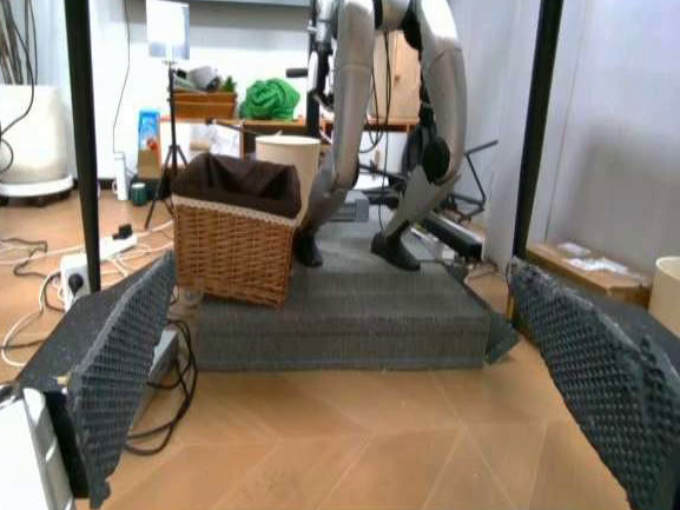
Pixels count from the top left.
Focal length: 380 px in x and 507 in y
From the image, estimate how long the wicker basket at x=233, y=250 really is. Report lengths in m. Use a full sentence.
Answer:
The longest measurement of the wicker basket at x=233, y=250 is around 0.292 metres.
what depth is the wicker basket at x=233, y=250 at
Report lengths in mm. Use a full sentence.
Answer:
In camera coordinates, the wicker basket at x=233, y=250 has a depth of 963 millimetres.
